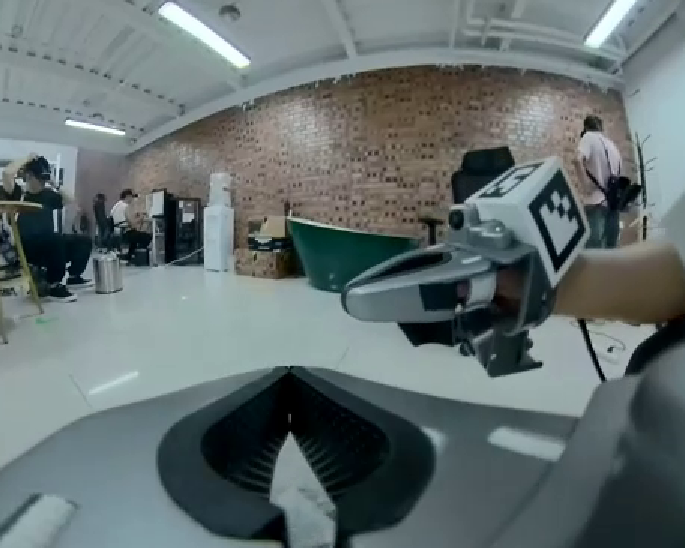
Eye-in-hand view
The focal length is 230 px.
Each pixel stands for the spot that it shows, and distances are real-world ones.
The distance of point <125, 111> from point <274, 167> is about 351 cm.
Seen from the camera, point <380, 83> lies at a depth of 217 cm.
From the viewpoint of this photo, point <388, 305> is 16 cm away.
